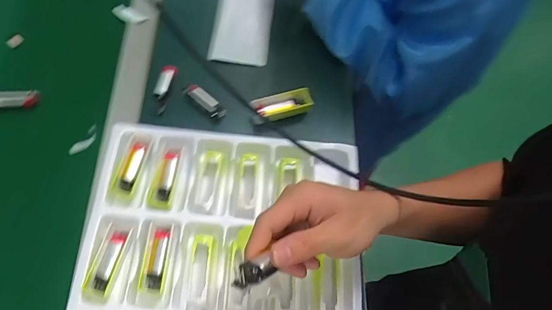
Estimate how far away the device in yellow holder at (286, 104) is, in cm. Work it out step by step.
Edge pixels: (257, 112), (312, 98)
Real span ≈ 7.7 cm
Span in pixels = √((312 − 257)² + (112 − 98)²) = 57 px
Focal length ≈ 370 px
Distance from the camera = focal length × real span ÷ span in pixels = 370 × 7.7 ÷ 57 = 50.0 cm
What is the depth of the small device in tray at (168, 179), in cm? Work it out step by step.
Edge pixels: (173, 150), (161, 202)
Real span ≈ 6.6 cm
Span in pixels = √((173 − 161)² + (202 − 150)²) = 53 px
Distance from the camera = focal length × real span ÷ span in pixels = 370 × 6.6 ÷ 53 = 46.1 cm
